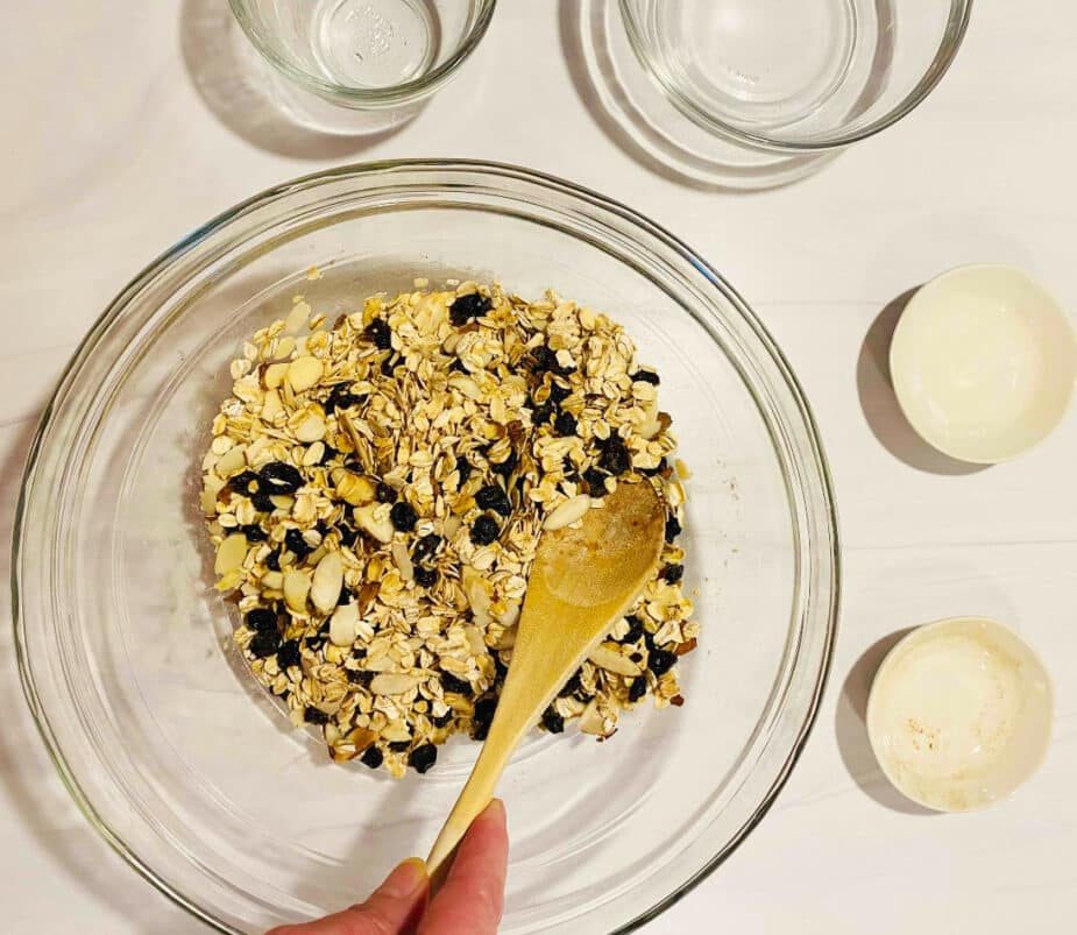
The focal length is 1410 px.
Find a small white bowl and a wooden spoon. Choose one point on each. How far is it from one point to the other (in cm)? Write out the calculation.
Small white bowl: pixel (961, 713), depth ~ 52.7 cm
Wooden spoon: pixel (560, 631), depth ~ 44.7 cm
Offset in the image plane ~ 15.7 cm
Depth offset = 52.7 - 44.7 = 8.0 cm
Distance = sqrt(offset in the image plane**2 + depth offset**2) = sqrt(15.7**2 + 8.0**2) = 17.6 cm
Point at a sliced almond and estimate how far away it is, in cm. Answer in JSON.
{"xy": [327, 582], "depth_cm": 44.9}
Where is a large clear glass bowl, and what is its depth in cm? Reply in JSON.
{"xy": [200, 698], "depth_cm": 48.0}
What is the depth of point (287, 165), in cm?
49.8
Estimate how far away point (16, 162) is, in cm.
49.6
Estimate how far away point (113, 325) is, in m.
0.463
